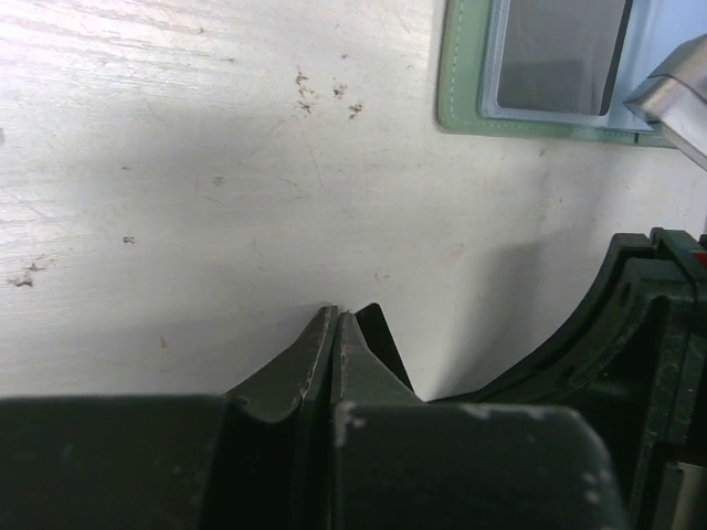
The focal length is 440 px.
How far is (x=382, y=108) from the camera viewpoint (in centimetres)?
13.5

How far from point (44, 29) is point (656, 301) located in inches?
6.37

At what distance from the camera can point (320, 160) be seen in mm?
132

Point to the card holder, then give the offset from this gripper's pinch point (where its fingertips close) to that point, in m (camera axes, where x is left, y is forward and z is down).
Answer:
(462, 77), offset (-0.040, -0.011, -0.078)

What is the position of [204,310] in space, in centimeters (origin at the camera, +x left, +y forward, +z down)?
(4.5, 13.2, 1.2)

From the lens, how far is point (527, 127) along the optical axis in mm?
154

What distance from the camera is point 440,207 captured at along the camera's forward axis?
15.6 centimetres

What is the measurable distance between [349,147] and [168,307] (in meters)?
0.073

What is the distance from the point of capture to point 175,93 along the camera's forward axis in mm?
111

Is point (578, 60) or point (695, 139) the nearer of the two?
point (695, 139)

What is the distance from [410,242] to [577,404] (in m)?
0.075

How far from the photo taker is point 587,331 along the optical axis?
152 mm

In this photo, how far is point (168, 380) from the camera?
0.135 m

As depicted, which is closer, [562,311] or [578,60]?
[578,60]

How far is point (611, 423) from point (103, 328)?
156mm

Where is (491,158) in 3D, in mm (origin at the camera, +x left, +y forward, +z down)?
(-51, 159, -41)

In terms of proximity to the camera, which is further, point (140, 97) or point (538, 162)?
point (538, 162)

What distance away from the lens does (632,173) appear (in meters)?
0.194
